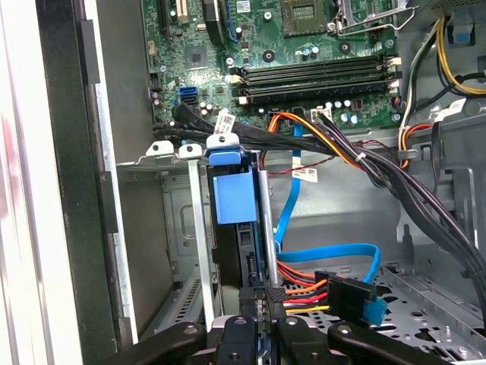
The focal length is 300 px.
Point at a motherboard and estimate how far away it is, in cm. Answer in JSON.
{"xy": [254, 58], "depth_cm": 29.8}
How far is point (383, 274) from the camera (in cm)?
30.6
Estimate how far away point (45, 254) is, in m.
0.332
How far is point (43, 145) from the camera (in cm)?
32.7
